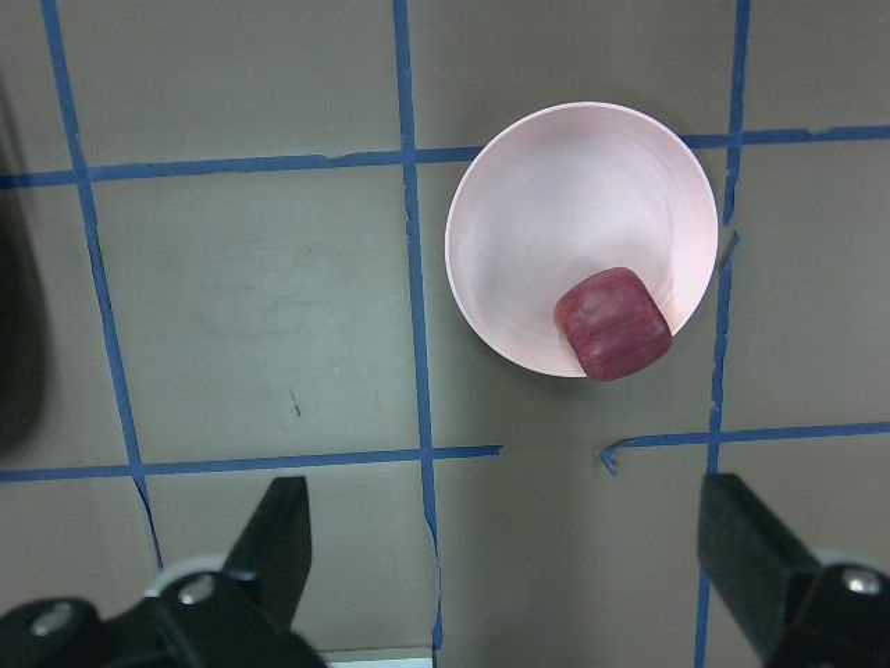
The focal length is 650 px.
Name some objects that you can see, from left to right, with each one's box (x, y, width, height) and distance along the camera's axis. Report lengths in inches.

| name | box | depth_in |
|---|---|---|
| white plate | [445, 102, 273, 275] | 18.9 |
| red apple | [553, 267, 119, 114] | 17.1 |

